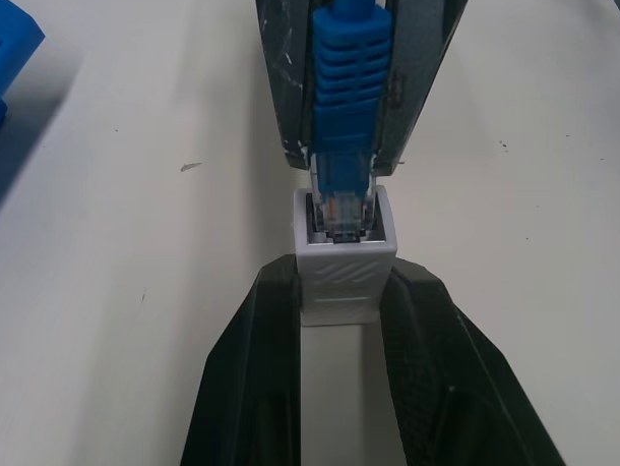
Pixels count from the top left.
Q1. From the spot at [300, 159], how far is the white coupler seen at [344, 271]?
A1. Approx. 2.6 centimeters

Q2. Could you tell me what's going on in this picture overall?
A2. Two black gripper fingers hold a small white block with a socket, while a pair of grey jaws holds a blue cable plug at its opening. Everything is above a pale surface with a few dark scuffs and specks. Part of another blue object shows at the upper left edge.

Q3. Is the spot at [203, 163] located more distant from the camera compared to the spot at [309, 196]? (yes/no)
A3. Yes

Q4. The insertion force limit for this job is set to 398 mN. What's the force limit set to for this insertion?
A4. 398 mN

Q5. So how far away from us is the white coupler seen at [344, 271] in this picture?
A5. Approx. 8.3 centimeters

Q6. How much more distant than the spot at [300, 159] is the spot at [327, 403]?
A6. Approx. 2.3 centimeters

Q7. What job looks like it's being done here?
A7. A blue network cable's plug is being lined up with or pushed into the socket of a small white coupler.

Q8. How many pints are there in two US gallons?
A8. There are 16 US pints in two US gallons.

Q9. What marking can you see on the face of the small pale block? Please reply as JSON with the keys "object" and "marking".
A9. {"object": "small pale block", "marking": "slanted diagonal ridges"}

